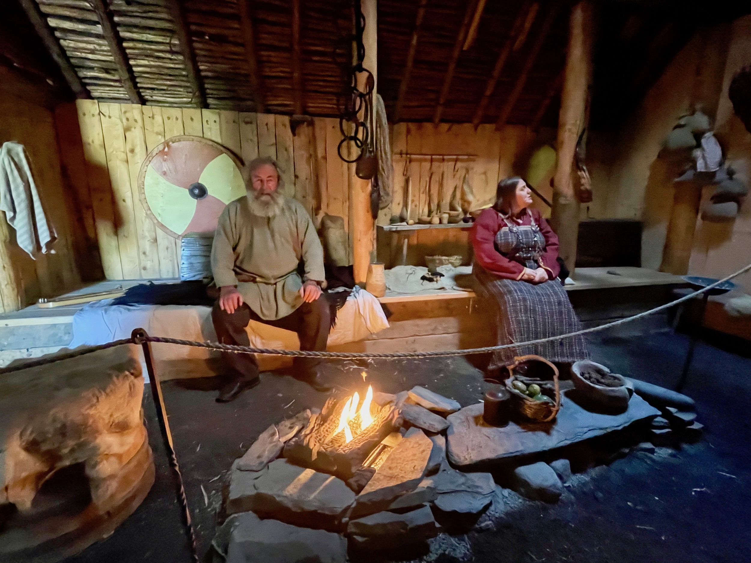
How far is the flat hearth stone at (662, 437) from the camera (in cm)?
221.7
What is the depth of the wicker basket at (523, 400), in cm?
201.2
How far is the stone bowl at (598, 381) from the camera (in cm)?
221.1
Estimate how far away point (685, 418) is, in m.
2.244
